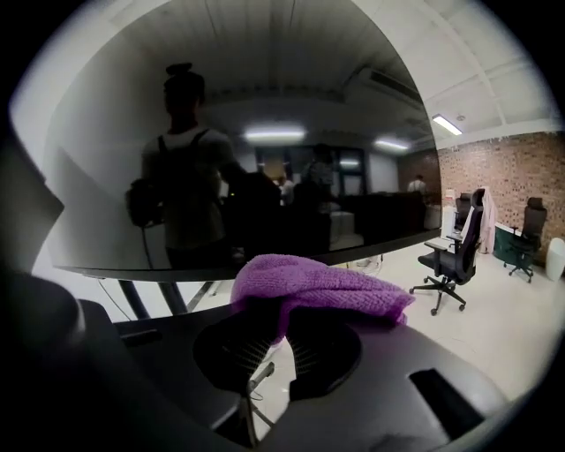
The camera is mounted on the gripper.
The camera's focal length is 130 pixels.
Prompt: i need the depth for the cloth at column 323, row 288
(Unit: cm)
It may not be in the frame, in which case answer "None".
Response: 8.2 centimeters

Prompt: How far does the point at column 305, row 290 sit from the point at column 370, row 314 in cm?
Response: 4.7 centimeters

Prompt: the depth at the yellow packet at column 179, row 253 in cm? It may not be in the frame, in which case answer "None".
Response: None

